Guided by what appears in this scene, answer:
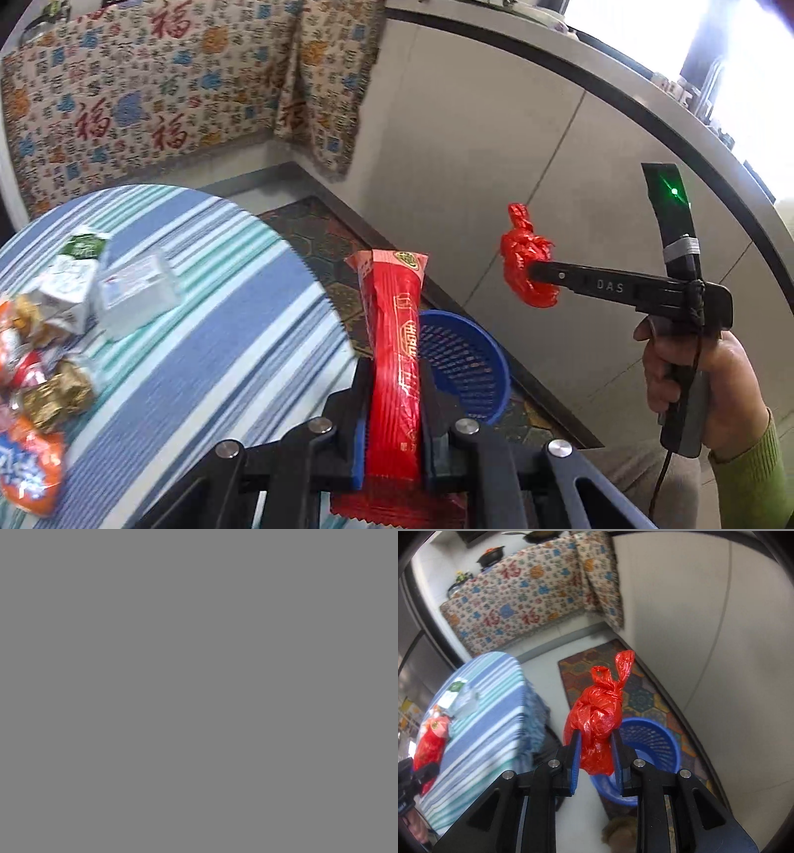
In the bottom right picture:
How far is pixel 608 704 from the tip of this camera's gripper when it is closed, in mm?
33

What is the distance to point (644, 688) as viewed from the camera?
2.591 ft

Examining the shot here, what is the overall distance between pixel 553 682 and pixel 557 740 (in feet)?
1.331

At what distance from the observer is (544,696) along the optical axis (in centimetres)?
89.1

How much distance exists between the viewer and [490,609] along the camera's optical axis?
2.216 feet

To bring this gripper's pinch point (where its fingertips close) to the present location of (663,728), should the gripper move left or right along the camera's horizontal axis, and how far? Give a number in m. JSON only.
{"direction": "right", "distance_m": 0.197}

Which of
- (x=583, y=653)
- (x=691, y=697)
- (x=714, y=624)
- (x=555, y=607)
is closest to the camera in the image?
(x=714, y=624)

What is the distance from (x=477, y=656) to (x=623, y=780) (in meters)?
1.227

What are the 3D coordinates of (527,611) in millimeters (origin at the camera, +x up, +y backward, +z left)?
(529, -805, 430)

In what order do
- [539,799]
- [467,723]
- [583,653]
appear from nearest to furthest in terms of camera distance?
[539,799], [467,723], [583,653]

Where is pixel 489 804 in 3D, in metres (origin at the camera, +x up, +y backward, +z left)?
(-0.047, -0.040, 0.045)

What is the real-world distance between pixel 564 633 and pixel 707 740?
110.8cm

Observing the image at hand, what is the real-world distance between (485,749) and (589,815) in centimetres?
50.9

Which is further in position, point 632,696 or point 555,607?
point 555,607

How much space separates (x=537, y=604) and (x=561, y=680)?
0.532 m

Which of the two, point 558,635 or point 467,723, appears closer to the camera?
point 467,723

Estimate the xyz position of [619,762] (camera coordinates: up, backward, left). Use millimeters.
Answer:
(-36, -74, -14)

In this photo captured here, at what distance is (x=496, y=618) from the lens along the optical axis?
29.13 inches

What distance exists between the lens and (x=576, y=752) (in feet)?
0.275

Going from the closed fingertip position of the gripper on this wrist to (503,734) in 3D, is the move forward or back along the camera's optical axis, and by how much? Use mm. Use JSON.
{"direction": "forward", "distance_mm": 111}

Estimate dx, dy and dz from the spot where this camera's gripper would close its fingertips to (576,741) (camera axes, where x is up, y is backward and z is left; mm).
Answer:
(6, 35, 13)

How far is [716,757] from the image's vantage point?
383 millimetres

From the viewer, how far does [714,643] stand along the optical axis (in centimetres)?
27.7

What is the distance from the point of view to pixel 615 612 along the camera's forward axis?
731 mm

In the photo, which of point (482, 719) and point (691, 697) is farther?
point (691, 697)

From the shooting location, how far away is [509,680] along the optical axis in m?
0.328

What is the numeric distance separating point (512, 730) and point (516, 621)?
87.4 centimetres
